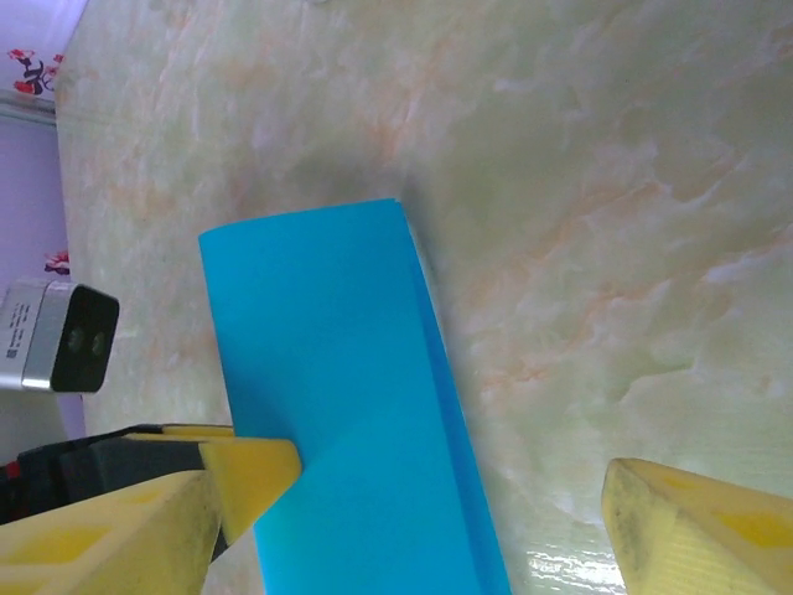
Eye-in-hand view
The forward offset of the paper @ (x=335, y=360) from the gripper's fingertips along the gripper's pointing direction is 99 millimetres.
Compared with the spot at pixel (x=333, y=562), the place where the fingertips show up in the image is higher.
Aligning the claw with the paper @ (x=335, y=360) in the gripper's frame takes 28 millimetres to the left and 33 millimetres down.
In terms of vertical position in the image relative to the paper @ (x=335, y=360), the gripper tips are further down.
